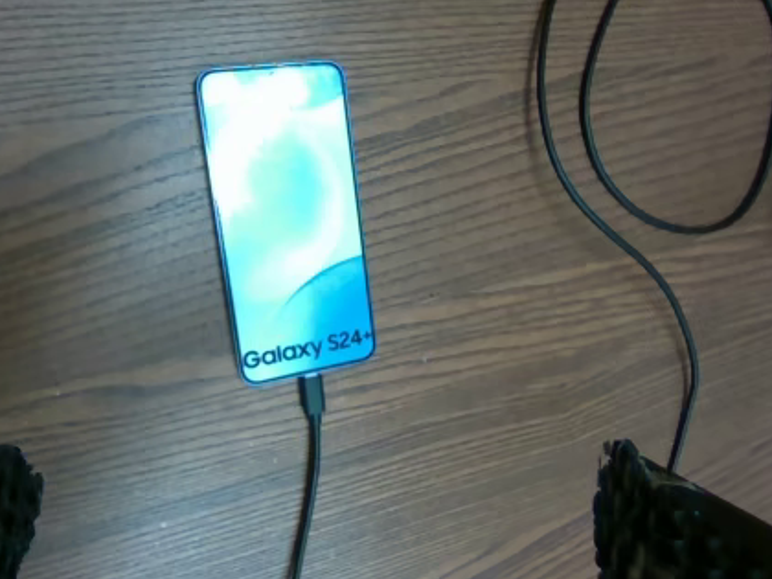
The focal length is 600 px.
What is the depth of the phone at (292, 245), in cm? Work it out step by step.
Real span ~ 15.7 cm
Edge pixels: (268, 66), (309, 372)
Span in the image = sqrt((309 - 268)**2 + (372 - 66)**2) = 309 px
Depth = focal length * real span / span in the image = 600 * 15.7 / 309 = 30.5 cm
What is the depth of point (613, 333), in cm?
39.0
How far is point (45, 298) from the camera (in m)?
0.279
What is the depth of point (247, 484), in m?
0.319
